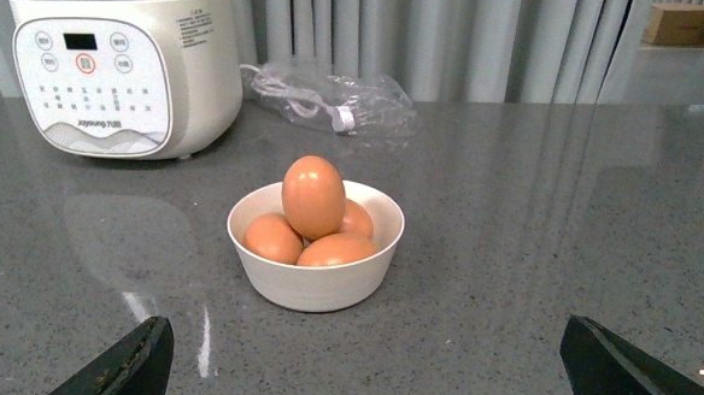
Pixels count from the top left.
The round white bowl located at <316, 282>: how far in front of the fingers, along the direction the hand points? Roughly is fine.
0.15 meters
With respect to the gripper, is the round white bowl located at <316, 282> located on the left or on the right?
left
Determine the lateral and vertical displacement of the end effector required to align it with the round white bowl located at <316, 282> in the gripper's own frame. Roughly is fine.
0.01 meters left, 0.10 meters down
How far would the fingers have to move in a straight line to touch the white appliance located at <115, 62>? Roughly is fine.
0.42 meters
